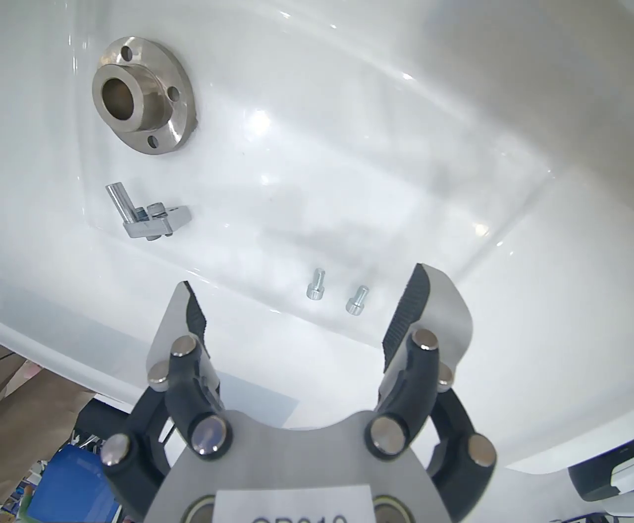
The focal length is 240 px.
The surface at 215,286 appears at a camera distance of 20.9 cm.
In camera coordinates, the surface at 543,204 has a depth of 13.1 cm.
Relative to the camera, the surface at 52,284 sits at a depth of 25.0 cm.
The actual distance between the surface at 215,286 and the surface at 491,131 is close to 22.0 cm.
